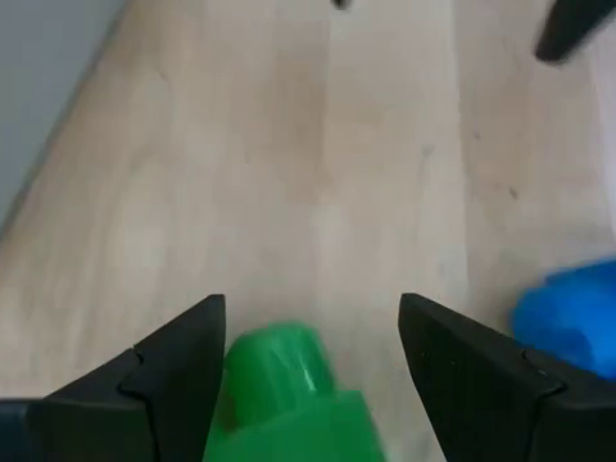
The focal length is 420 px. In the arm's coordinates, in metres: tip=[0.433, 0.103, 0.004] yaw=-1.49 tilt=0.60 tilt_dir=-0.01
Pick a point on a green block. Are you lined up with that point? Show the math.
Green block: pixel (288, 393)
Where the gripper would land if it went straight down: (309, 308)
Gap right in the picture ≈ -0.007 m
Gap up in the picture ≈ -0.021 m
Picture right, in the arm's axes = (cos(yaw), sin(yaw)) = (cos(-1.49), sin(-1.49)) = (0.081, -0.997)
Picture up, in the arm's axes = (-sin(yaw), cos(yaw)) = (0.997, 0.081)
Move = gap right · picture right + gap up · picture up = -0.007 · (0.081, -0.997) + (-0.021) · (0.997, 0.081) = (-0.022, 0.005) m
Goal = tip + move = (0.433, 0.103) + (-0.022, 0.005) = (0.411, 0.108) m
Distance to move = √((-0.022)² + 0.005²) = 0.023 m
Lined up (within 0.02 m)? 0.023 ≥ 0.02, so no
